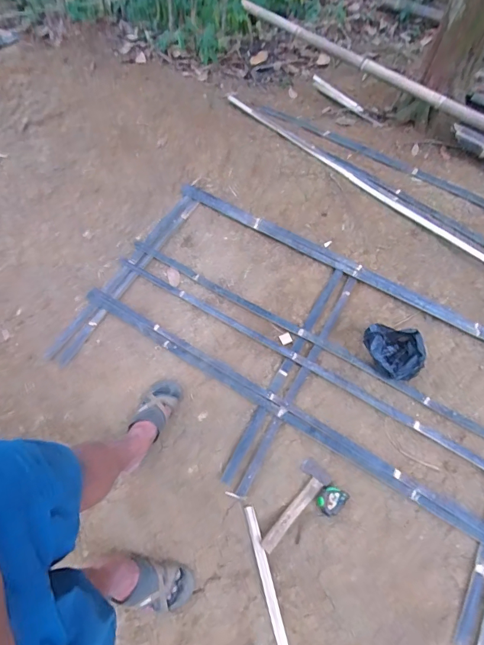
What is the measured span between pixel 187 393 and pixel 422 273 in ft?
3.108

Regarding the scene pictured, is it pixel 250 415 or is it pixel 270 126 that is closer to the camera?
pixel 250 415

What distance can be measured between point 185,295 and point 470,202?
117.3 centimetres

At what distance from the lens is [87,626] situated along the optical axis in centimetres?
54.0

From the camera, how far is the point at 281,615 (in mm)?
975

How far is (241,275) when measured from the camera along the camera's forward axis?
1419 millimetres

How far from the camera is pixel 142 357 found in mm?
1280

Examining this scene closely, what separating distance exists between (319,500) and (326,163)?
51.29 inches

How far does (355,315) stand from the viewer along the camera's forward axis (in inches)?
51.94

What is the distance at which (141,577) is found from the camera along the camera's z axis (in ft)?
3.291

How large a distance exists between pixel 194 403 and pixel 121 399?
24.3 cm

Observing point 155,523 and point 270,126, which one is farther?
point 270,126

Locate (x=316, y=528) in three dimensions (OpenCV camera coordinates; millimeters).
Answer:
(211, 581, 1059)

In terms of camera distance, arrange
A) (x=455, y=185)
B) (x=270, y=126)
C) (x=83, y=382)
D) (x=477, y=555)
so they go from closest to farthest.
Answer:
(x=477, y=555) → (x=83, y=382) → (x=455, y=185) → (x=270, y=126)

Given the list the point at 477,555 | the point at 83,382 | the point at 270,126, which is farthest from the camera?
the point at 270,126

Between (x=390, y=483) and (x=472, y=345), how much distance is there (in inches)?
21.62

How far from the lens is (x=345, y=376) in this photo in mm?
1228

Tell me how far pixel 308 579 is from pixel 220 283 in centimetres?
96.3

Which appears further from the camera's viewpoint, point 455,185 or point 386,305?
point 455,185

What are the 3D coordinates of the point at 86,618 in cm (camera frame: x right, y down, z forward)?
(-22.8, 43.4, 55.1)

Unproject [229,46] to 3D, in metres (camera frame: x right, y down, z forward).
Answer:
(-0.071, -1.535, 2.088)

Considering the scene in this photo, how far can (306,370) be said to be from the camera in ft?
4.030

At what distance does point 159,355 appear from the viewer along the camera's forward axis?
1.270 meters
